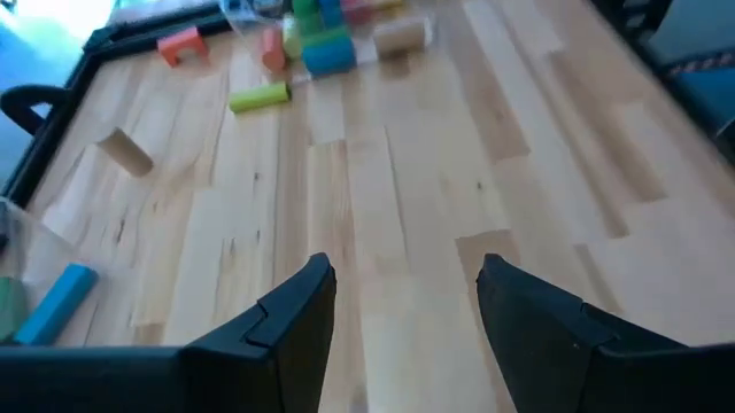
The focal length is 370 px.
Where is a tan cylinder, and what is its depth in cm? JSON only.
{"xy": [118, 145], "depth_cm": 41.2}
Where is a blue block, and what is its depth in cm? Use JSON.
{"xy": [39, 332], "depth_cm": 32.8}
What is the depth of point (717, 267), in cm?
26.6
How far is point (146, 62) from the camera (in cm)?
59.2
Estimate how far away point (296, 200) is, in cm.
37.8
